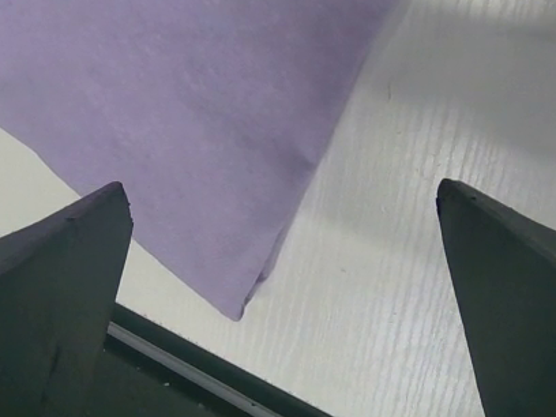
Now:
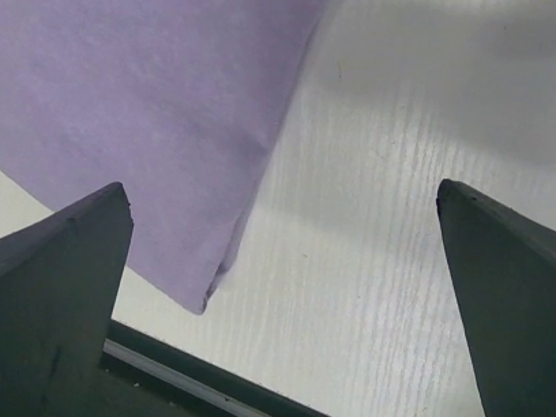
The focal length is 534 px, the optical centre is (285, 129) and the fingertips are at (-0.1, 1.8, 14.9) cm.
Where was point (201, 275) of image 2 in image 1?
[241, 283]
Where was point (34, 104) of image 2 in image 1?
[88, 107]
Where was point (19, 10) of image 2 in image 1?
[79, 17]
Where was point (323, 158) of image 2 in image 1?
[368, 174]
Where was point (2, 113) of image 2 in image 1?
[55, 114]
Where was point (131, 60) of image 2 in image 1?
[185, 71]
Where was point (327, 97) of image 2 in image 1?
[376, 113]
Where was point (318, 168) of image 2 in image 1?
[362, 183]
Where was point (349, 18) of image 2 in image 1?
[403, 37]
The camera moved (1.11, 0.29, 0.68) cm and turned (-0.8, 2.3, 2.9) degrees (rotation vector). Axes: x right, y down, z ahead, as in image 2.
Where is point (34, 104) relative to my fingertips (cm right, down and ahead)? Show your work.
Same point in image 1: (88, 107)
Lens distortion: small
Without the rotation = (88, 107) rotated by (0.8, -2.3, -2.9) degrees = (62, 110)
Shift in x = 62 − 34 = 28 px
Pixels from centre = 62 − 285 = -223 px
Depth = (focal length × move right − pixels from centre × move ahead) / shift = (534 × 1.11 − (-223) × 0.68) / 28 = (592.74 − (-151.64)) / 28 = 744.38 / 28 = 26.6 cm
Right of the camera = (x − centre x) × depth / focal length = (34 − 285) × 26.6 / 534 = -12.5 cm
Down from the camera = (y − centre y) × depth / focal length = (104 − 129) × 26.6 / 534 = -1.2 cm
From the fingertips = (right, down, depth) − fingertips = (-12.5, -1.2, 26.6) − (-0.1, 1.8, 14.9) = (-12.4, -3.0, 11.7) cm
Between the fingers? no
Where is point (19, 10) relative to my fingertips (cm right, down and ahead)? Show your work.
Same point in image 1: (79, 17)
Lens distortion: small
Without the rotation = (79, 17) rotated by (0.8, -2.3, -2.9) degrees = (48, 19)
Shift in x = 48 − 19 = 29 px
Pixels from centre = 48 − 285 = -237 px
Depth = (focal length × move right − pixels from centre × move ahead) / shift = (534 × 1.11 − (-237) × 0.68) / 29 = (592.74 − (-161.16)) / 29 = 753.9 / 29 = 26.0 cm
Right of the camera = (x − centre x) × depth / focal length = (19 − 285) × 26.0 / 534 = -13.0 cm
Down from the camera = (y − centre y) × depth / focal length = (10 − 129) × 26.0 / 534 = -5.8 cm
From the fingertips = (right, down, depth) − fingertips = (-13.0, -5.8, 26.0) − (-0.1, 1.8, 14.9) = (-12.9, -7.6, 11.1) cm
Between the fingers? no
